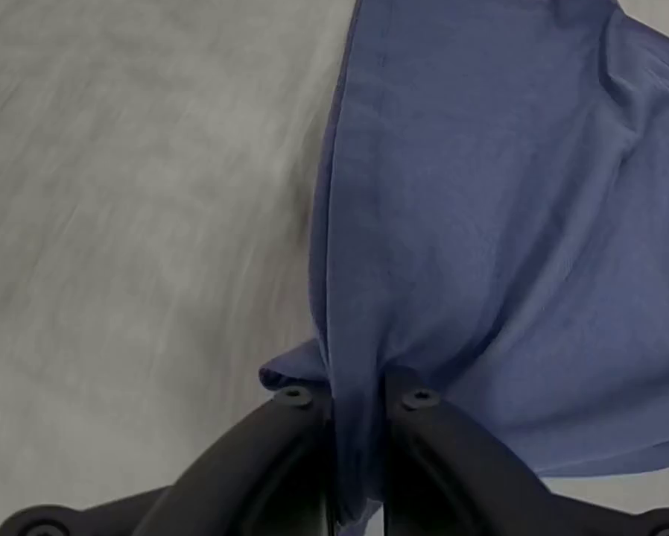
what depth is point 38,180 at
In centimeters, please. about 16.6 cm
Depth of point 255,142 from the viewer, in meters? about 0.187 m
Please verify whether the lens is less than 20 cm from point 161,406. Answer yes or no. yes
